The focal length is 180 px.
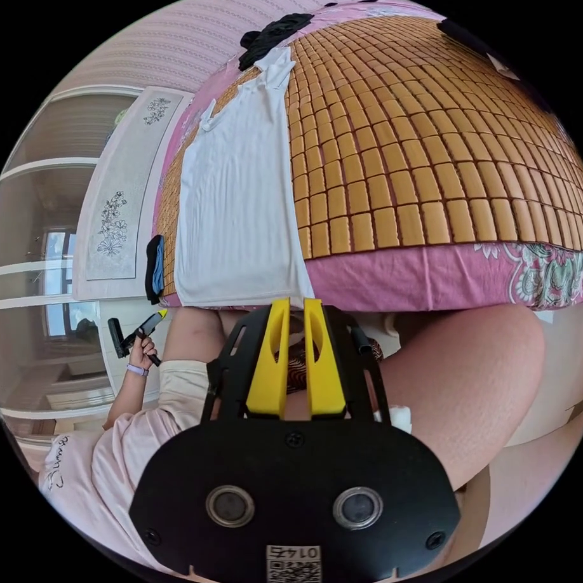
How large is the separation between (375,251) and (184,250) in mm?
490

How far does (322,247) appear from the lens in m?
0.187

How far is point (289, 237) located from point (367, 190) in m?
0.105

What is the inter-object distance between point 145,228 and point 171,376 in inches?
39.28

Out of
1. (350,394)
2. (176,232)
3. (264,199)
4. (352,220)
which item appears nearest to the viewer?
(350,394)

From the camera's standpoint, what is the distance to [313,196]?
0.638ft

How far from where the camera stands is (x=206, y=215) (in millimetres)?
364

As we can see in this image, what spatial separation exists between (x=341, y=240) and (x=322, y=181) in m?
0.079

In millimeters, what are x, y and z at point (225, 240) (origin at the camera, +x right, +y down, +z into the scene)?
(-122, -95, 309)

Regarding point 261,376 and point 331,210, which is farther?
point 331,210

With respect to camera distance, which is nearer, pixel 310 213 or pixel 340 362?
pixel 340 362

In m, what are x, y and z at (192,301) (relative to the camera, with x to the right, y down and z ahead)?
(-0.267, 0.026, 0.439)

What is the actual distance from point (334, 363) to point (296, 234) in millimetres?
168

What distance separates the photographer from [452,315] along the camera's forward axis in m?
0.139

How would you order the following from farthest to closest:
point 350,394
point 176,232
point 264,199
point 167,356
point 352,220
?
point 176,232 → point 167,356 → point 264,199 → point 352,220 → point 350,394

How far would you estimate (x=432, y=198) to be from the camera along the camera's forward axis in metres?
0.115

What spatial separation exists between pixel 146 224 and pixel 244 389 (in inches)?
49.04

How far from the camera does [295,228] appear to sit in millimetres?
207

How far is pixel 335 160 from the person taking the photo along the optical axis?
176mm

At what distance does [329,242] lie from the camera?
0.183m

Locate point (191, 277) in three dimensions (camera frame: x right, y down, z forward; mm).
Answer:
(-257, -37, 417)

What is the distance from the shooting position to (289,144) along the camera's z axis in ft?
0.712

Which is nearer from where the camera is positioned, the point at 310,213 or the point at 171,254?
the point at 310,213
